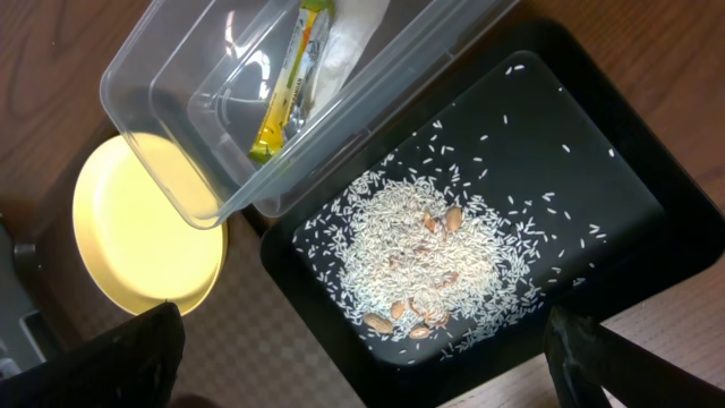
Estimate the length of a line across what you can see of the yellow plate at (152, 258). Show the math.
Physical span ≈ 17.7 cm
Edge pixels: (77, 185), (205, 295)
Span in the image = √((205 - 77)² + (295 - 185)²) = 169 px
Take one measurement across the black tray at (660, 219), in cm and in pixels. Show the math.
Physical span ≈ 29.0 cm
Edge pixels: (329, 353), (642, 122)
Span in the image = √((642 - 329)² + (353 - 122)²) = 389 px
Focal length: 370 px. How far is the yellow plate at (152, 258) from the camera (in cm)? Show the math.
Distance = focal length × physical span / span in the image = 370 × 17.7 / 169 = 38.8 cm
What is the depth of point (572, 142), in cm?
25.7
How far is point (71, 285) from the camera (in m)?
0.42
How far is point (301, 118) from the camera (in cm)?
27.6
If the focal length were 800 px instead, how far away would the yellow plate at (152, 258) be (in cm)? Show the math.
Distance = focal length × physical span / span in the image = 800 × 17.7 / 169 = 83.8 cm
